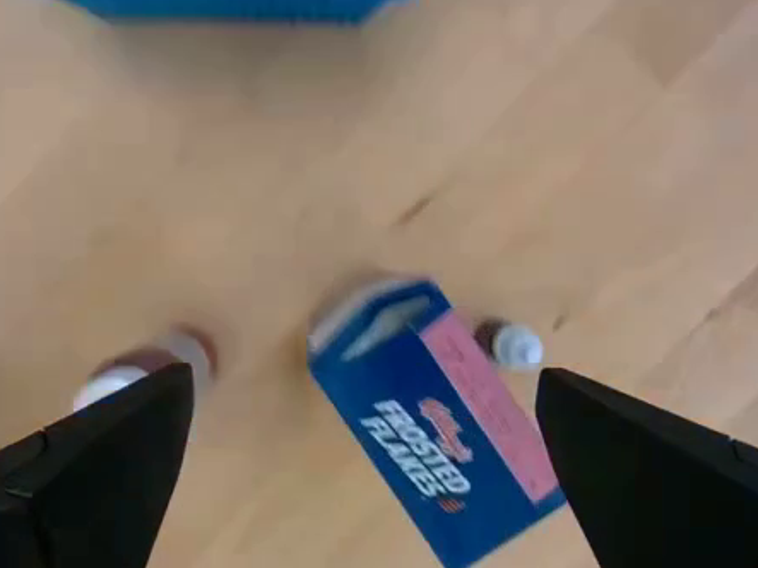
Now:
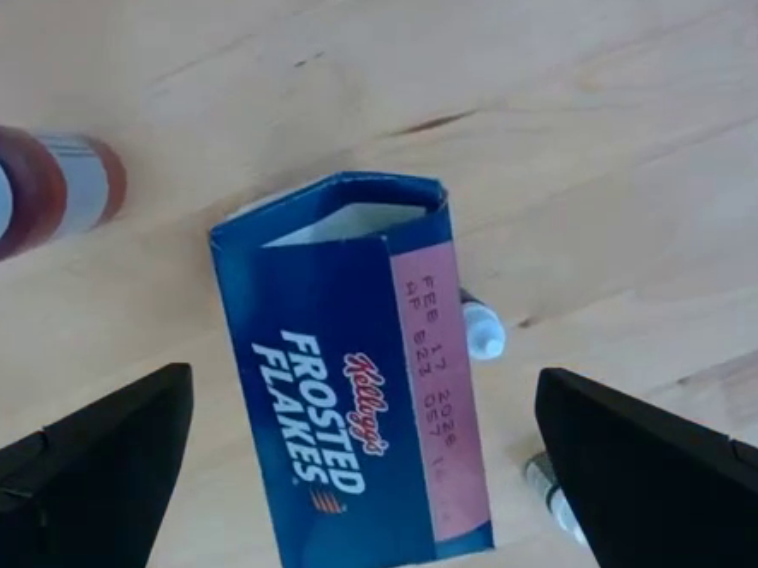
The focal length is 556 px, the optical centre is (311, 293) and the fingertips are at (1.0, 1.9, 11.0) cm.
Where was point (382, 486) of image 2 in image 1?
[481, 480]
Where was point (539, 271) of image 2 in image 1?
[549, 279]
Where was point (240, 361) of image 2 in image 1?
[356, 435]
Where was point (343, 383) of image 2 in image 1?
[425, 421]
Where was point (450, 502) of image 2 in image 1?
[530, 473]
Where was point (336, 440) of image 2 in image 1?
[437, 460]
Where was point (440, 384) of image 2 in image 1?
[486, 398]
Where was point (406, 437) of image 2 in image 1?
[480, 440]
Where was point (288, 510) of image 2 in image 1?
[428, 521]
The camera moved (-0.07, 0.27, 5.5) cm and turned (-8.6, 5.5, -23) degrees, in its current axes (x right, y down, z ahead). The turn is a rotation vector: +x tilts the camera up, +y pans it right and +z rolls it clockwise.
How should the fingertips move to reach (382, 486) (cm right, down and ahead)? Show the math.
In image 1: (481, 480)
Lens distortion: small
With the camera's turn undone = (481, 480) rotated by (8.6, -5.5, 23) degrees = (355, 428)
Parallax in y = 428 − 486 = -58 px
Pixels from centre = 428 − 293 = 135 px
Depth = (focal length × move down − pixels from centre × move ahead) / parallax = (556 × 0.27 − 135 × 5.5) / (-58) = (150.12 − 742.5) / (-58) = -592.38 / (-58) = 10.2 cm
Right of the camera = (x − centre x) × depth / focal length = (382 − 311) × 10.2 / 556 = 1.3 cm
Down from the camera = (y − centre y) × depth / focal length = (486 − 293) × 10.2 / 556 = 3.5 cm
From the fingertips = (right, down, depth) − fingertips = (1.3, 3.5, 10.2) − (1.0, 1.9, 11.0) = (0.3, 1.6, -0.8) cm
Is that point where the fingertips would close? maybe
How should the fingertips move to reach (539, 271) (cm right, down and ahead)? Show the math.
In image 1: (549, 279)
Lens distortion: small
With the camera's turn undone = (549, 279) rotated by (8.6, -5.5, 23) degrees = (493, 280)
Parallax in x = 493 − 539 = -46 px
Pixels from centre = 493 − 311 = 182 px
Depth = (focal length × move right − pixels from centre × move ahead) / parallax = (556 × (-0.07) − 182 × 5.5) / (-46) = (-38.92 − 1001) / (-46) = -1039.92 / (-46) = 22.6 cm
Right of the camera = (x − centre x) × depth / focal length = (539 − 311) × 22.6 / 556 = 9.3 cm
Down from the camera = (y − centre y) × depth / focal length = (271 − 293) × 22.6 / 556 = -0.9 cm
From the fingertips = (right, down, depth) − fingertips = (9.3, -0.9, 22.6) − (1.0, 1.9, 11.0) = (8.3, -2.8, 11.6) cm
Is that point where the fingertips would close? no
